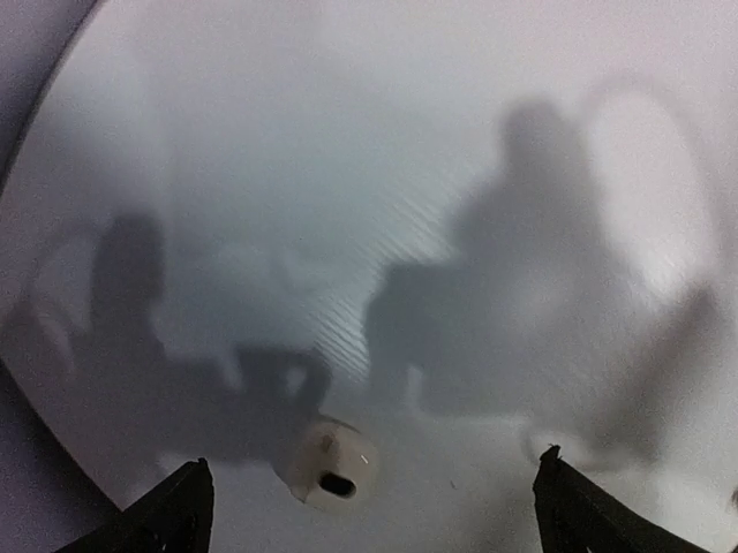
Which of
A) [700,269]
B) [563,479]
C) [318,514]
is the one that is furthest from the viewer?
[318,514]

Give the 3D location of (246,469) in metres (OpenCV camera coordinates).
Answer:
(-0.075, 0.126, 0.232)

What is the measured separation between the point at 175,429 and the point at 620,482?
11.67 inches

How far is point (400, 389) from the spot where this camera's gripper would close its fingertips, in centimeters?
12.1

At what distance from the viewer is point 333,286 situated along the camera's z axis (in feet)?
0.716

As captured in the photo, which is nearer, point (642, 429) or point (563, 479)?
point (563, 479)

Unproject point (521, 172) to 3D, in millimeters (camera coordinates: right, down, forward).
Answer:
(88, -57, 197)

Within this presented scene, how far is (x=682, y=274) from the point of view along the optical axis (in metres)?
0.178

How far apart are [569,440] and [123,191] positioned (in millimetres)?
335

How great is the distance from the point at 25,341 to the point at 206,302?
227 millimetres

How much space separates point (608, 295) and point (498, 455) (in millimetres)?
109

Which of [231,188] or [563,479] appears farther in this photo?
[231,188]

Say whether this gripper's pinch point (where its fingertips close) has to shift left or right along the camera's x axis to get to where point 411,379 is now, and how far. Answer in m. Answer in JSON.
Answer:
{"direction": "right", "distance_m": 0.025}

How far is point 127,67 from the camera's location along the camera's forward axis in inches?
9.74

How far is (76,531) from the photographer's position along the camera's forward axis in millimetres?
243

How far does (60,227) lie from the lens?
0.859 feet

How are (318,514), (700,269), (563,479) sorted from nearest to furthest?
(563,479)
(700,269)
(318,514)

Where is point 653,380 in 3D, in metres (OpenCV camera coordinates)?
(0.172, 0.060, 0.182)

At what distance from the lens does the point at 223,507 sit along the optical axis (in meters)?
0.237

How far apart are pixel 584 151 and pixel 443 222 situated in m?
0.093

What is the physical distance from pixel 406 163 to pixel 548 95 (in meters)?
0.094

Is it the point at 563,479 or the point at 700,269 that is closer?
the point at 563,479

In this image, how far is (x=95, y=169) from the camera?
0.830ft

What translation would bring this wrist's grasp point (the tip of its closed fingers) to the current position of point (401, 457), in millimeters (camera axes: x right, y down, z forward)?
(22, 50, 120)

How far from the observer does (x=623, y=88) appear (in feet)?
0.599

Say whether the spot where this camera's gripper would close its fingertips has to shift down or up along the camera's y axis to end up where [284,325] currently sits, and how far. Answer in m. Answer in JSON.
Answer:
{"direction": "up", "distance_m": 0.027}

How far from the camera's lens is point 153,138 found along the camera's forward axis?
241 millimetres
